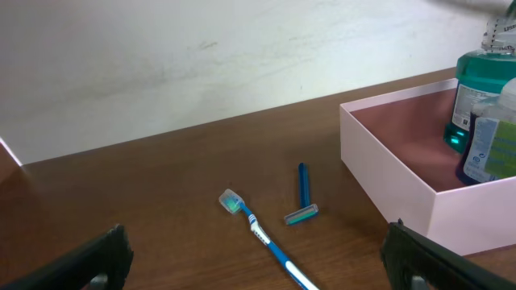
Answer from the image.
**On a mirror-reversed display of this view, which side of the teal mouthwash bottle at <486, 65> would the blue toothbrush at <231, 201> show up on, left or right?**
Right.

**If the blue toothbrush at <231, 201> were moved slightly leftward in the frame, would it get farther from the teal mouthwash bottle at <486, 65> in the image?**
Yes.

